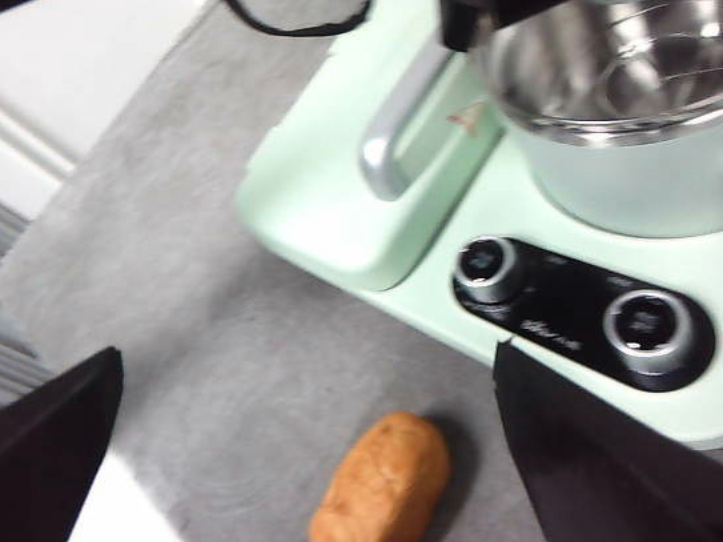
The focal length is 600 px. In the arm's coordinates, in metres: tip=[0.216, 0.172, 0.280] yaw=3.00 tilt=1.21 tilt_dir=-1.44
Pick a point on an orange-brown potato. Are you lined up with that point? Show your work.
Orange-brown potato: pixel (384, 500)
Spot straight below the gripper: below the image
Gap right in the image ~ -0.093 m
Gap up in the image ~ 0.045 m
Image right, in the arm's axes = (cos(yaw), sin(yaw)) = (cos(3.00), sin(3.00)) = (-0.990, 0.141)
Image up, in the arm's axes = (-sin(yaw), cos(yaw)) = (-0.141, -0.990)
Move = gap right * image right + gap up * image up = -0.093 * (-0.990, 0.141) + 0.045 * (-0.141, -0.990) = (0.086, -0.058) m
Target = tip + move = (0.216, 0.172) + (0.086, -0.058) = (0.302, 0.114) m
Distance to move = sqrt(0.086**2 + (-0.058)**2) = 0.104 m
Lined up (within 0.02 m)? 0.104 >= 0.02, so no
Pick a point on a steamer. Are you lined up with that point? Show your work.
Steamer: pixel (617, 103)
Spot straight below the gripper: below the image
Gap right in the image ~ 0.086 m
Gap up in the image ~ 0.196 m
Image right, in the arm's axes = (cos(yaw), sin(yaw)) = (cos(3.00), sin(3.00)) = (-0.990, 0.141)
Image up, in the arm's axes = (-sin(yaw), cos(yaw)) = (-0.141, -0.990)
Move = gap right * image right + gap up * image up = 0.086 * (-0.990, 0.141) + 0.196 * (-0.141, -0.990) = (-0.113, -0.182) m
Target = tip + move = (0.216, 0.172) + (-0.113, -0.182) = (0.103, -0.010) m
Distance to move = sqrt((-0.113)**2 + (-0.182)**2) = 0.214 m
Lined up (within 0.02 m)? 0.214 >= 0.02, so no
